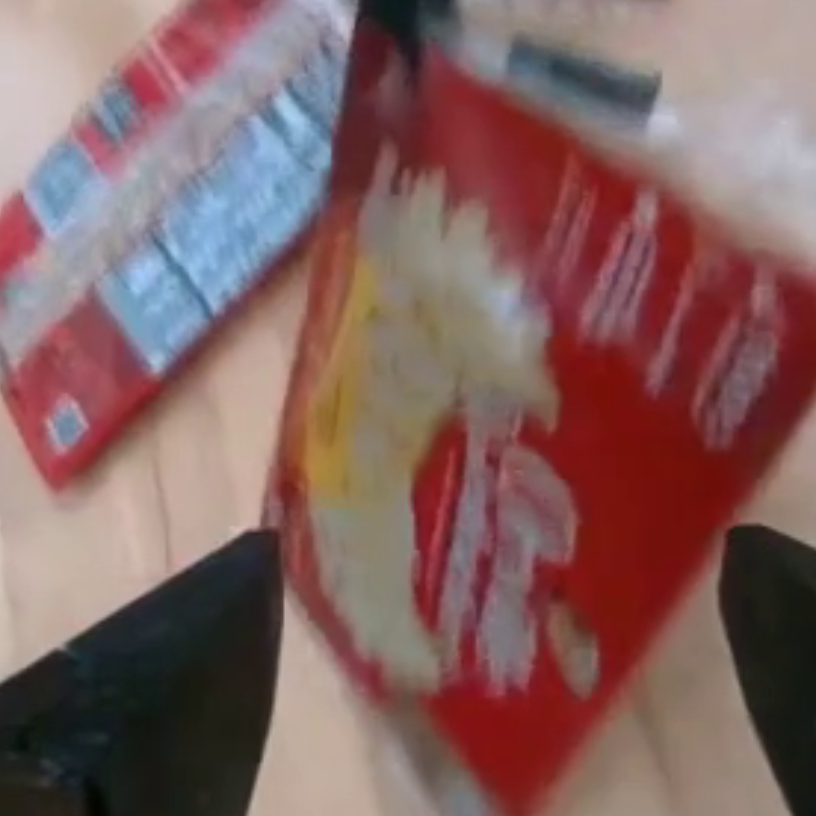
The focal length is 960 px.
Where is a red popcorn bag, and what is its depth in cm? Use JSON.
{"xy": [161, 208], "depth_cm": 29.5}
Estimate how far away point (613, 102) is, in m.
0.123
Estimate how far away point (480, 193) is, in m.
0.139
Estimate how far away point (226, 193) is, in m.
0.286
